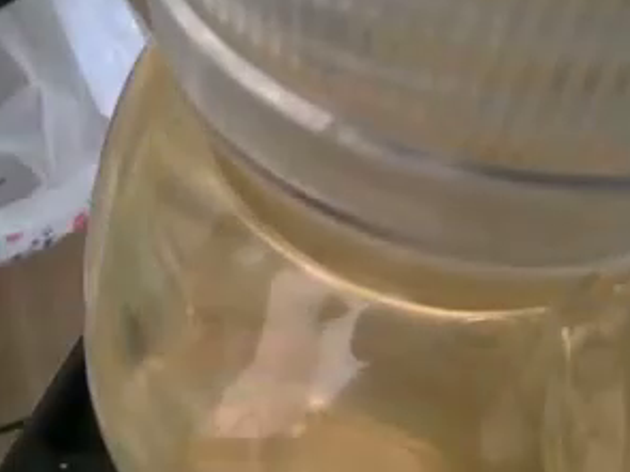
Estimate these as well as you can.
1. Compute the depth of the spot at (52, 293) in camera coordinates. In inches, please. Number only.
17.6
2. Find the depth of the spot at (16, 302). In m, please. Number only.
0.425
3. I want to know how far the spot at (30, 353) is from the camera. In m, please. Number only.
0.425
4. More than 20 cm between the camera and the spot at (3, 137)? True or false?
True
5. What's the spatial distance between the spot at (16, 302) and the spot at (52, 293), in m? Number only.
0.027
